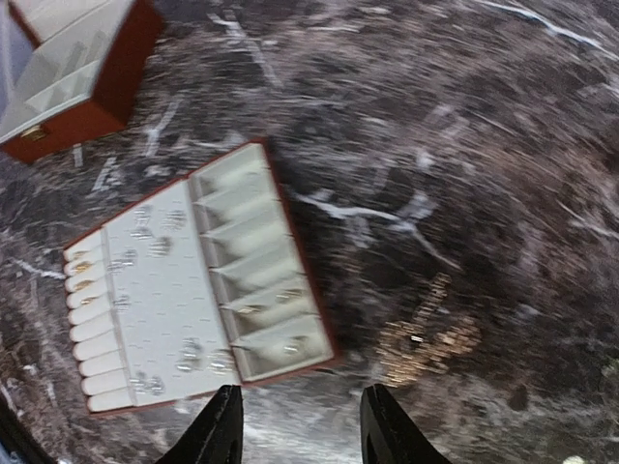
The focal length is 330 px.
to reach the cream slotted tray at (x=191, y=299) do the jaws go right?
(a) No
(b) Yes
(a)
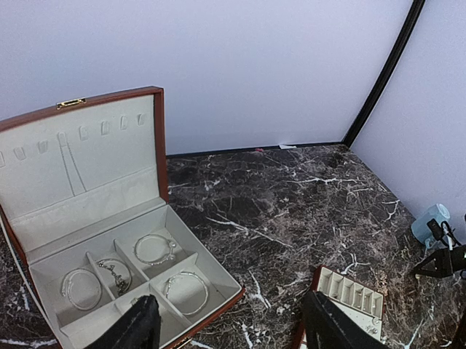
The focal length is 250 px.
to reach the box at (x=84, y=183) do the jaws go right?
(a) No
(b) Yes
(a)
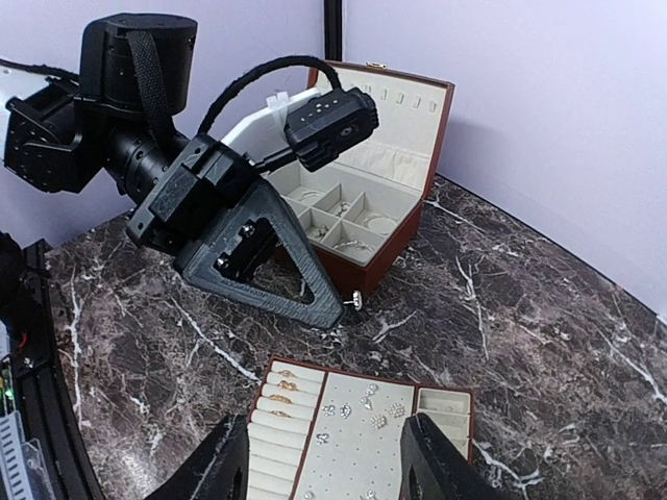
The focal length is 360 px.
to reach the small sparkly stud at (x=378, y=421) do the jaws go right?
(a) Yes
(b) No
(a)
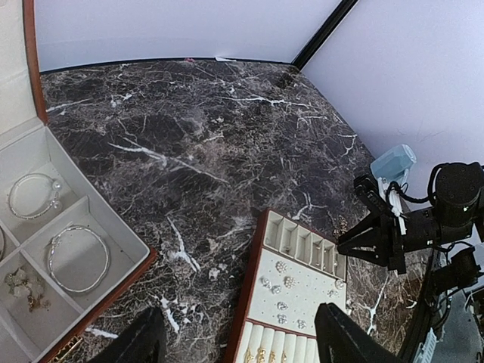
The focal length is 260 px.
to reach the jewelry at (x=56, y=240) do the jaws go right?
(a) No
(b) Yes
(a)
